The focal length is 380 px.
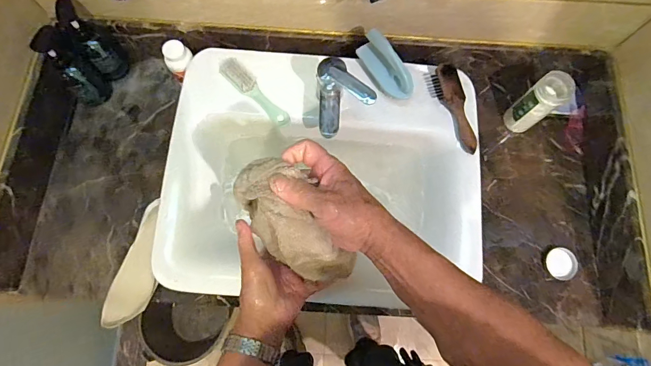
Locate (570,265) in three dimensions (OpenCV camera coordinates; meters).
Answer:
(0.460, 0.155, 0.712)

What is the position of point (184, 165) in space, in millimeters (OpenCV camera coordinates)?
(-243, -30, 656)

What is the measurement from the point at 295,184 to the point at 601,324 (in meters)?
0.669

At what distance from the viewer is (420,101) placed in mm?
690

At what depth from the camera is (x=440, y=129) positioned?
0.683 meters

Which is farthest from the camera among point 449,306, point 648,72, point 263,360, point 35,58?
point 35,58

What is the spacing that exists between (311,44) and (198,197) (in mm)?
367

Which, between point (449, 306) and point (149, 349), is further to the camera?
point (149, 349)

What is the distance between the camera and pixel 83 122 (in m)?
0.775

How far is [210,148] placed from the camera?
2.229 ft

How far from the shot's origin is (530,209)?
29.18 inches

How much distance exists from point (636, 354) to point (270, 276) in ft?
2.069

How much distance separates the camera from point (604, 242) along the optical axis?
2.297ft

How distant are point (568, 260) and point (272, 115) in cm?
61.4

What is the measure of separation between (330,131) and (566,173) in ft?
1.665

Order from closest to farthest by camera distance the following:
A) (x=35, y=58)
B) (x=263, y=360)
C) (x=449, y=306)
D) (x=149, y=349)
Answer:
(x=449, y=306) → (x=263, y=360) → (x=35, y=58) → (x=149, y=349)

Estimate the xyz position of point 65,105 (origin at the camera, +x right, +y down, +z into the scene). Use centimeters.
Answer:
(-52.7, -15.8, 76.8)

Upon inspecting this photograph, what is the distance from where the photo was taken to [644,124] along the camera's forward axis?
0.639 m

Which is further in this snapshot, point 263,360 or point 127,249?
point 127,249

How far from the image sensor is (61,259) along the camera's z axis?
699mm

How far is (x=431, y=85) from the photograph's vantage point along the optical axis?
68.9cm

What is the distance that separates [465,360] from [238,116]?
0.517 metres

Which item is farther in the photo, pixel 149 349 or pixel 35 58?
pixel 149 349
